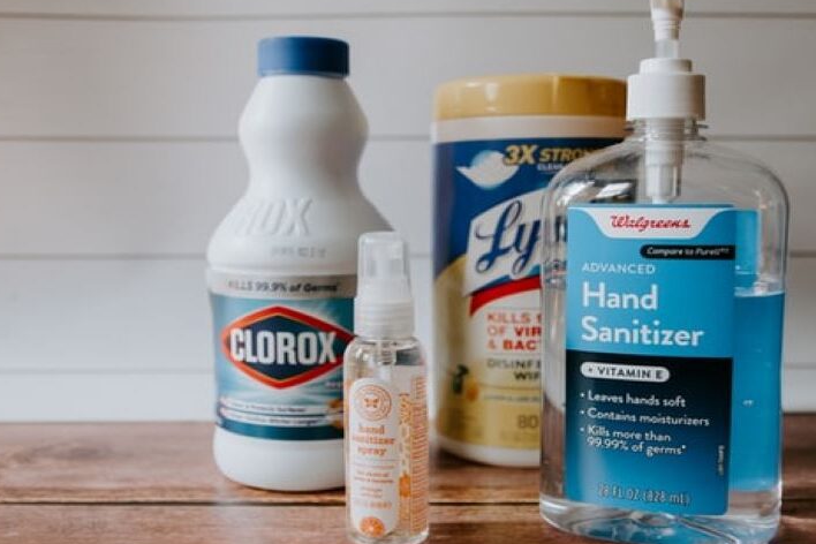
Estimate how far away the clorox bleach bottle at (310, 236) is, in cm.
59.0
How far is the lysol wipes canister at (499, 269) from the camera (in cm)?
64.6
